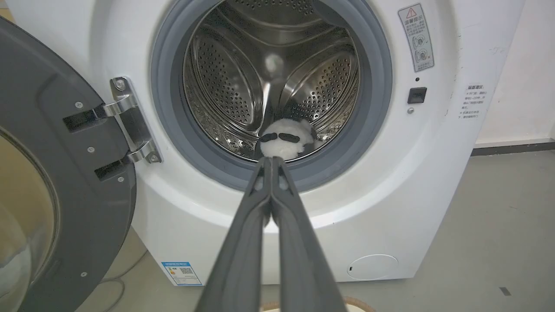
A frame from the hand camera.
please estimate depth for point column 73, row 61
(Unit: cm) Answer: That's 26.2 cm.
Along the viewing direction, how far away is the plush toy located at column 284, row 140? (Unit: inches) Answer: That's 21.2 in.
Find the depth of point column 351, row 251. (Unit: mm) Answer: Roughly 448 mm.
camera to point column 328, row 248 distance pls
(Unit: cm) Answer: The camera is 44.4 cm from point column 328, row 248.
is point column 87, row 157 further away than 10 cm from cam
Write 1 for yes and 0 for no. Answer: 1
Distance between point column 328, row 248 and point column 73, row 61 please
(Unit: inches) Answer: Around 20.8 in.
